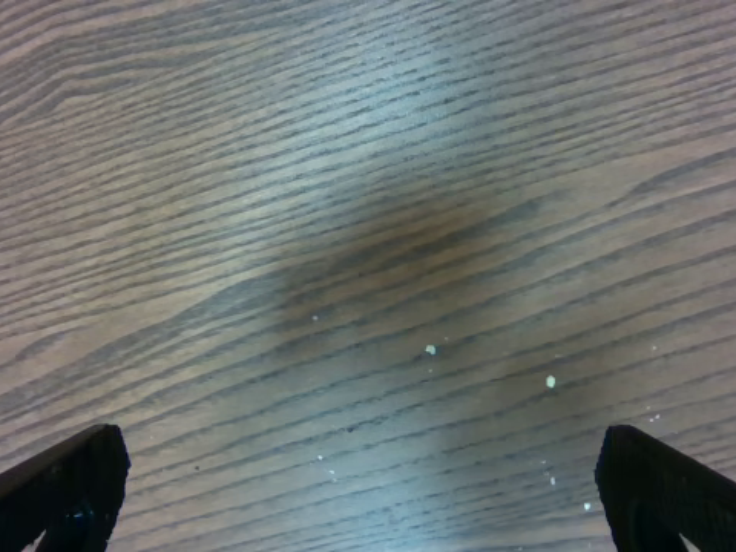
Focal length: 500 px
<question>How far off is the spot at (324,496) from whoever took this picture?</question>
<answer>19.8 cm</answer>
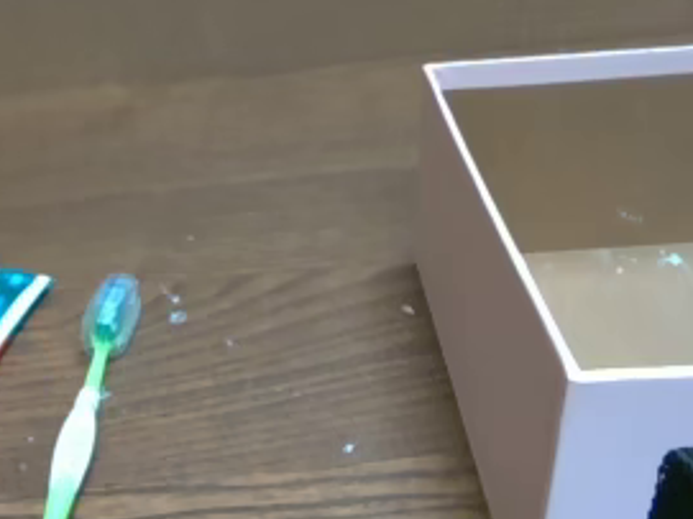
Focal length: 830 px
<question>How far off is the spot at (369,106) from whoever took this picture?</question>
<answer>55.1 cm</answer>
